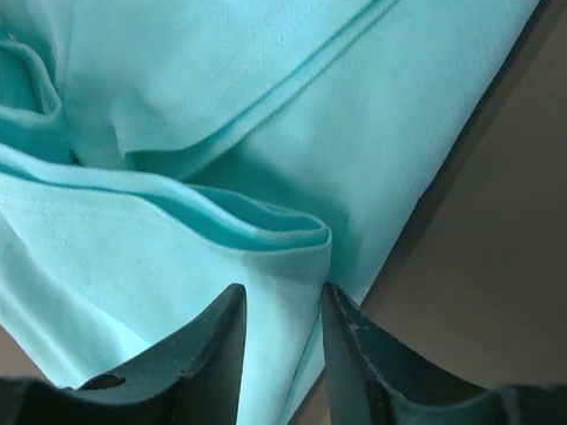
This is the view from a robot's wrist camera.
From what you can see on screen, is the cloth at [214, 53] up or down from the rolled hem at [214, 224]? Answer: Up
Determine whether the cloth at [214, 53] must be displaced right or left in the image frame to align with the gripper. Answer: Right
Looking at this photo, which direction (right or left) should the gripper shift to line up with the rolled hem at [214, 224]? Answer: Left
